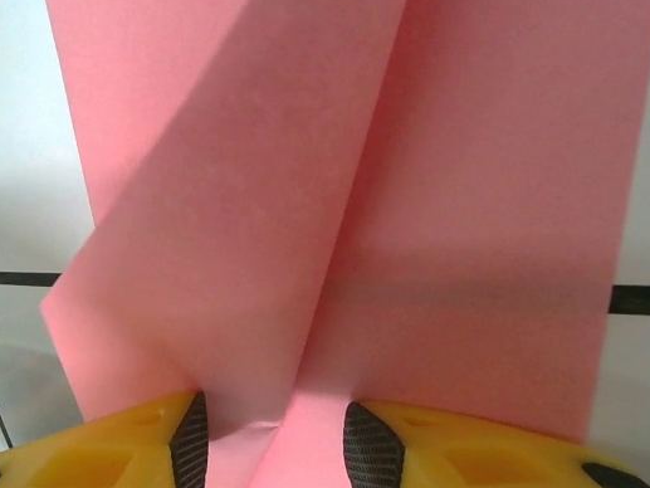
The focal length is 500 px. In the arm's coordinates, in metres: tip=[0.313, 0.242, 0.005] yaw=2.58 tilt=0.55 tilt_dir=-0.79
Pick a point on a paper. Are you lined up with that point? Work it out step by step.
Paper: pixel (225, 49)
Where the gripper would land: (288, 415)
Gap right in the picture ≈ -0.007 m
Gap up in the picture ≈ 0.064 m
Picture right, in the arm's axes = (cos(yaw), sin(yaw)) = (cos(2.58), sin(2.58)) = (-0.846, 0.533)
Picture up, in the arm's axes = (-sin(yaw), cos(yaw)) = (-0.533, -0.846)
Move = gap right * picture right + gap up * picture up = -0.007 * (-0.846, 0.533) + 0.064 * (-0.533, -0.846) = (-0.028, -0.058) m
Target = tip + move = (0.313, 0.242) + (-0.028, -0.058) = (0.285, 0.184) m
Length of the move = sqrt((-0.028)^2 + (-0.058)^2) = 0.064 m
Lined up (within 0.02 m)? 0.064 >= 0.02, so no
